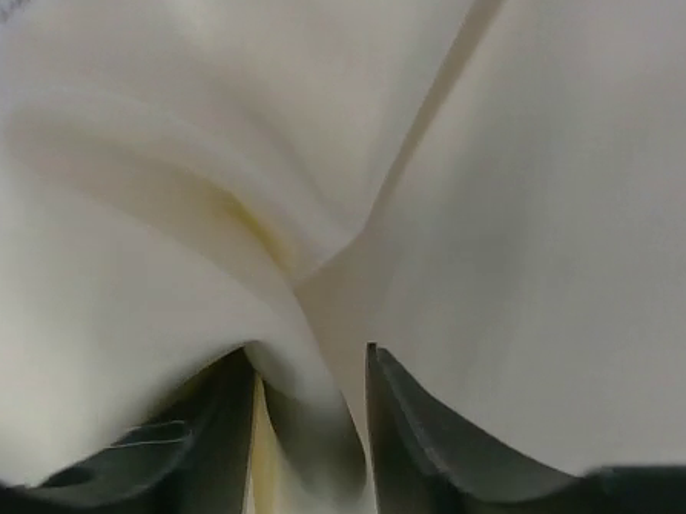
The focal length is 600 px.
Prompt: The spot at pixel 484,513 vs the spot at pixel 341,352, which is nearer the lens?
Response: spot at pixel 484,513

Prompt: Am I right that the spot at pixel 151,355 is closer to the camera than the spot at pixel 257,71, or not? Write 1 for yes and 0 for no.
Response: 1

Prompt: the depth at the spot at pixel 86,146 (cm)? Just the number.
Response: 13.6

Prompt: Estimate, in the real 3D scene, the distance from the spot at pixel 151,355 to the spot at pixel 295,85. Answer in cm. Just the number.
Response: 7.2

